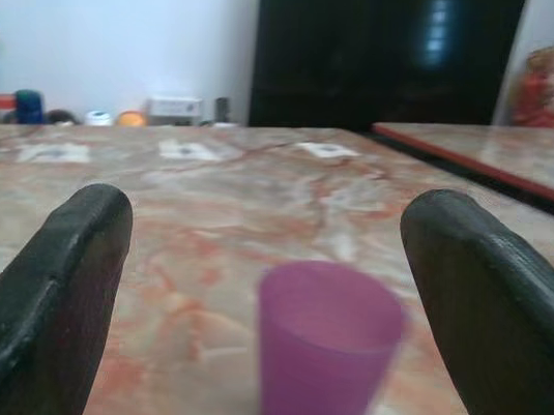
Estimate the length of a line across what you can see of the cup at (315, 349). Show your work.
Actual size ≈ 6.0 cm
Edge pixels: (260, 349), (396, 349)
Size in pixels = 396 - 260 = 136 px
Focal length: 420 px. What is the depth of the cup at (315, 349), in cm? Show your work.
Depth = focal length * actual size / size in pixels = 420 * 6.0 / 136 = 18.5 cm
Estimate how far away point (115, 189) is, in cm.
9.6
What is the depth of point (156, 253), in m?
0.39
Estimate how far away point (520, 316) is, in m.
0.06
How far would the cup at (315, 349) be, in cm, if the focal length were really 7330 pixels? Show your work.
Depth = focal length * actual size / size in pixels = 7330 * 6.0 / 136 = 323.4 cm
